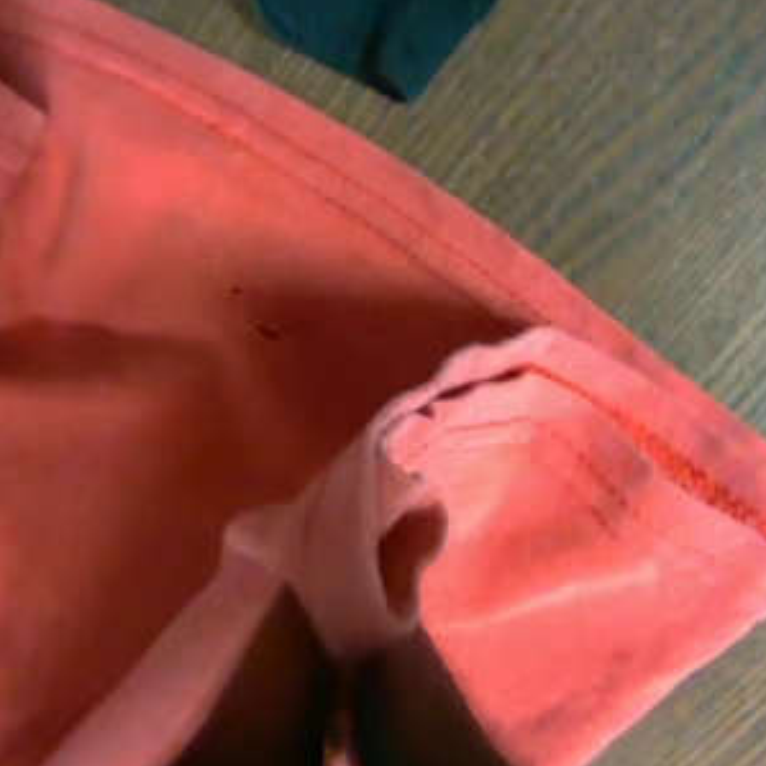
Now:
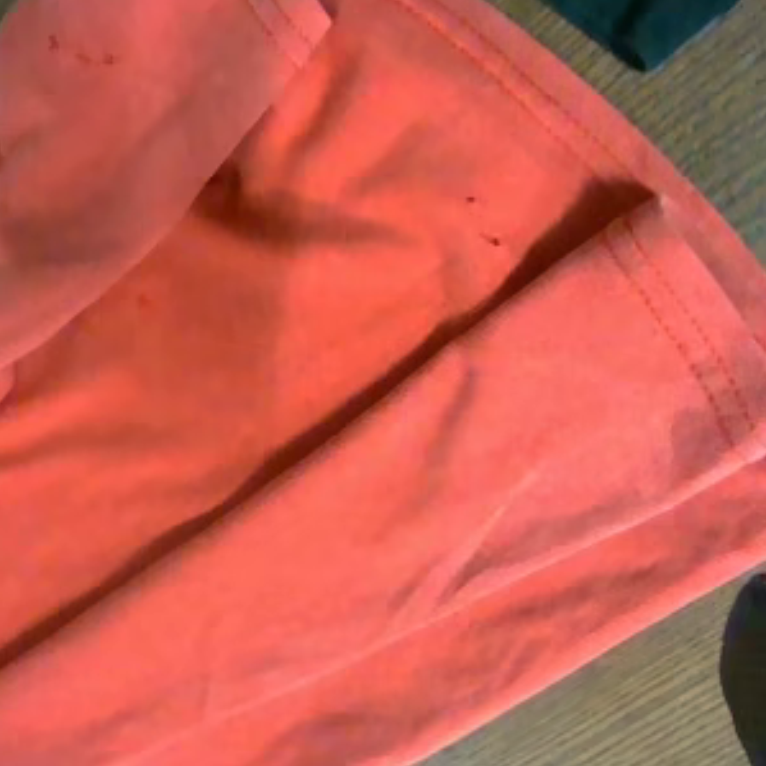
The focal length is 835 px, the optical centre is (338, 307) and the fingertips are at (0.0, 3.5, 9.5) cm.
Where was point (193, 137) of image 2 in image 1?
out of view
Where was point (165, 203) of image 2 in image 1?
out of view
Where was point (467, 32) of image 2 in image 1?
[200, 95]
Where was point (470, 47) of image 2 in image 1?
[205, 112]
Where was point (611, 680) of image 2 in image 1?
out of view
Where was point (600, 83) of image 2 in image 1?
[365, 125]
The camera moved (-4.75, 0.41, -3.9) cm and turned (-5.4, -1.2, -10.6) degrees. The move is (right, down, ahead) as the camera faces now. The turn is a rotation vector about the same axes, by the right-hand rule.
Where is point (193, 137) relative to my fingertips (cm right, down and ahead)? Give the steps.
In image 1: out of view, so can't triangulate
Depth by eye: about 21.8 cm
Right of the camera = (x - centre x) * depth / focal length = (193 - 338) * 21.8 / 835 = -3.8 cm
Down from the camera = (y - centre y) * depth / focal length = (137 - 307) * 21.8 / 835 = -4.4 cm
Offset = (right, down, depth) - fingertips = (-3.8, -4.4, 21.8) - (0.0, 3.5, 9.5) = (-3.8, -7.9, 12.3) cm
If I closed now, would that point be between the fingertips? no
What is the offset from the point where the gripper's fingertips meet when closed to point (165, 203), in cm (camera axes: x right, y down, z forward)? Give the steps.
In image 1: out of view, so can't triangulate
Depth by eye: about 22.3 cm
Right of the camera = (x - centre x) * depth / focal length = (165 - 338) * 22.3 / 835 = -4.6 cm
Down from the camera = (y - centre y) * depth / focal length = (203 - 307) * 22.3 / 835 = -2.8 cm
Offset = (right, down, depth) - fingertips = (-4.6, -2.8, 22.3) - (0.0, 3.5, 9.5) = (-4.6, -6.3, 12.8) cm
If I closed now, would that point be between the fingertips? no
